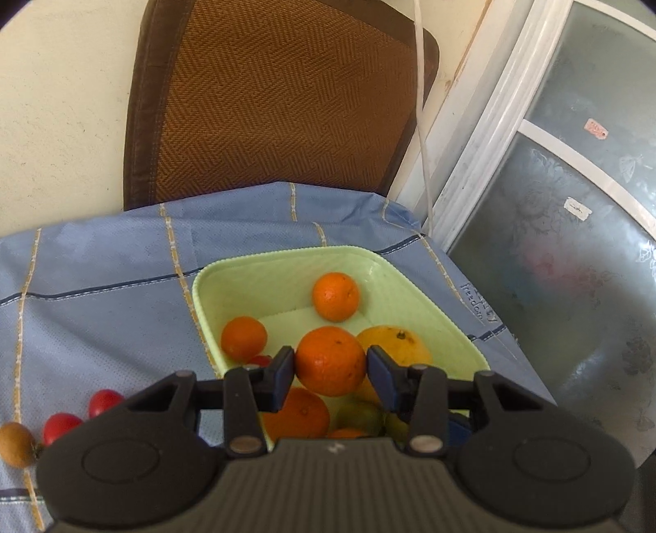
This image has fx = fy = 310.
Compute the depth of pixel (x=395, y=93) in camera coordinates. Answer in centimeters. 34.4 cm
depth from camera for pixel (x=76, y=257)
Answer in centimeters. 21.0 cm
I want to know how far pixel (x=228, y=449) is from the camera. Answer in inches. 2.2 in
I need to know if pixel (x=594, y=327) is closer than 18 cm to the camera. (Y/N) N
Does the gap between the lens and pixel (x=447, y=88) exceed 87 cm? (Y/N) N
